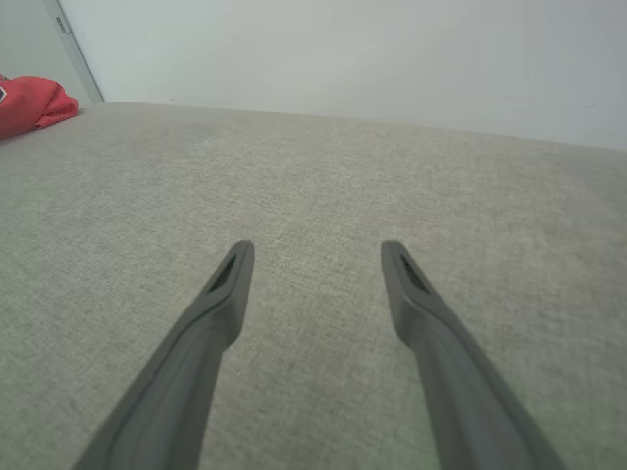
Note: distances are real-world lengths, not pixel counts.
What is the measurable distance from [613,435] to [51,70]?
1042mm

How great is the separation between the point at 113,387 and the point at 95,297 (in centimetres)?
5.0

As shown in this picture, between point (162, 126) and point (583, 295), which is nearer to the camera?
point (583, 295)

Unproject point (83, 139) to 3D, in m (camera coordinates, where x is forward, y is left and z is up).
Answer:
(0.316, 0.235, 0.098)

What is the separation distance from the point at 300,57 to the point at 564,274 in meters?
0.510

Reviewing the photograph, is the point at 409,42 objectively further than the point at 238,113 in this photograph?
Yes

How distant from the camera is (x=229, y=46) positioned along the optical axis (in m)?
0.562

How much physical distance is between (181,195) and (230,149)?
7.7 cm

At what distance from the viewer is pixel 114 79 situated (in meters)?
0.762

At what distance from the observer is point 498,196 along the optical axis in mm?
181

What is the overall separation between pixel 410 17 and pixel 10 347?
0.512m

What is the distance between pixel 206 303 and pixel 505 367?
0.097 m

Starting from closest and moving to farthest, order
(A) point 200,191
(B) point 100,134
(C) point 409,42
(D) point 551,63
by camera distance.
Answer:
(A) point 200,191 → (B) point 100,134 → (D) point 551,63 → (C) point 409,42

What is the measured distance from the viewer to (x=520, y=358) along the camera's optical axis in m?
0.105

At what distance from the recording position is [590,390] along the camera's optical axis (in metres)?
0.095

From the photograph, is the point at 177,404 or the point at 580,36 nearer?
the point at 177,404

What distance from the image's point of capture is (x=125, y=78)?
74.1 cm

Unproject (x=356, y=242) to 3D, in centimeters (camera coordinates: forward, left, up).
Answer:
(15.7, -2.1, -0.4)

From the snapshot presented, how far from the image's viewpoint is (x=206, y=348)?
73 mm

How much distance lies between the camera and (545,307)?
11.9 cm

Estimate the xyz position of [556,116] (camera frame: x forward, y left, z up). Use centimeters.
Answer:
(40.1, -31.6, 15.4)

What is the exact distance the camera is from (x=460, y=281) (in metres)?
0.132

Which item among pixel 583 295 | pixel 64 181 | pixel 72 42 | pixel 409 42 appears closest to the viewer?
pixel 583 295
